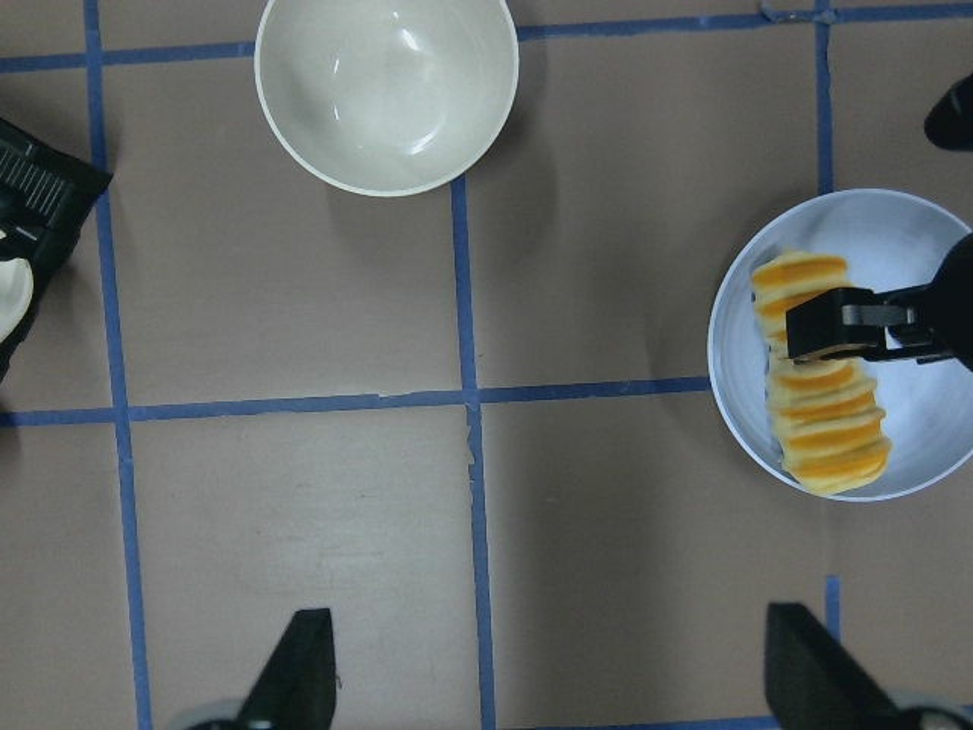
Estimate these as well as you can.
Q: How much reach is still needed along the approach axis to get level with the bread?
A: ~0.270 metres
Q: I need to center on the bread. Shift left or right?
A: Right
